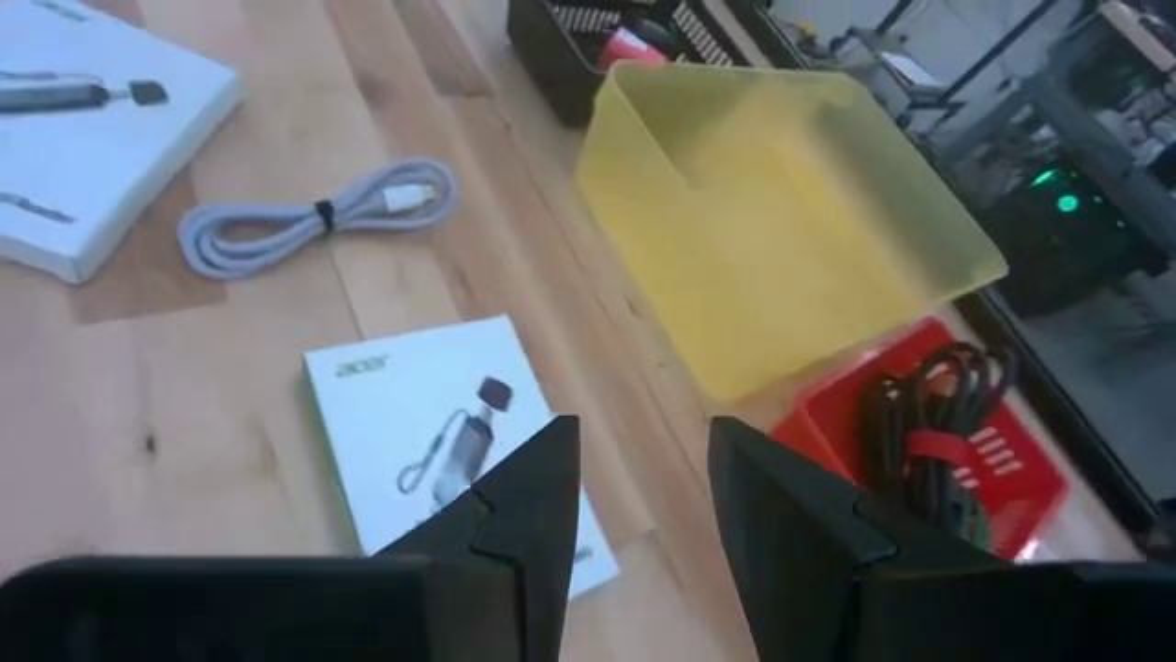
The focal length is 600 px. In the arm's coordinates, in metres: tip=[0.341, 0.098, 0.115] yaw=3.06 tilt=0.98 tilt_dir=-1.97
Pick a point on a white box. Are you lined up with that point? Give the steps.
White box: pixel (394, 385)
Where the gripper would land if lowered vertically: (455, 564)
Offset right in the picture ≈ -0.035 m
Offset up in the picture ≈ 0.057 m
Picture right, in the arm's axes = (cos(yaw), sin(yaw)) = (cos(3.06), sin(3.06)) = (-0.997, 0.082)
Picture up, in the arm's axes = (-sin(yaw), cos(yaw)) = (-0.082, -0.997)
Move = offset right · picture right + offset up · picture up = -0.035 · (-0.997, 0.082) + 0.057 · (-0.082, -0.997) = (0.030, -0.060) m
New position = tip + move = (0.341, 0.098) + (0.030, -0.060) = (0.371, 0.038) m
Distance to move = √(0.030² + (-0.060)²) = 0.067 m
Lined up (within 0.02 m)? 0.067 ≥ 0.02, so no
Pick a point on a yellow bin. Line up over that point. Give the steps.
Yellow bin: pixel (798, 238)
Where the gripper would land if lowered vertically: (455, 564)
Offset right in the picture ≈ 0.222 m
Offset up in the picture ≈ 0.241 m
Picture right, in the arm's axes = (cos(yaw), sin(yaw)) = (cos(3.06), sin(3.06)) = (-0.997, 0.082)
Picture up, in the arm's axes = (-sin(yaw), cos(yaw)) = (-0.082, -0.997)
Move = offset right · picture right + offset up · picture up = 0.222 · (-0.997, 0.082) + 0.241 · (-0.082, -0.997) = (-0.241, -0.222) m
New position = tip + move = (0.341, 0.098) + (-0.241, -0.222) = (0.100, -0.124) m
Distance to move = √((-0.241)² + (-0.222)²) = 0.328 m
Already lined up (within 0.02 m)? 0.328 ≥ 0.02, so no
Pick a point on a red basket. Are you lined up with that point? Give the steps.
Red basket: pixel (1015, 479)
Where the gripper would land if lowered vertically: (455, 564)
Offset right in the picture ≈ 0.294 m
Offset up in the picture ≈ 0.061 m
Picture right, in the arm's axes = (cos(yaw), sin(yaw)) = (cos(3.06), sin(3.06)) = (-0.997, 0.082)
Picture up, in the arm's axes = (-sin(yaw), cos(yaw)) = (-0.082, -0.997)
Move = offset right · picture right + offset up · picture up = 0.294 · (-0.997, 0.082) + 0.061 · (-0.082, -0.997) = (-0.298, -0.037) m
New position = tip + move = (0.341, 0.098) + (-0.298, -0.037) = (0.043, 0.061) m
Distance to move = √((-0.298)² + (-0.037)²) = 0.300 m
Lined up (within 0.02 m)? 0.300 ≥ 0.02, so no
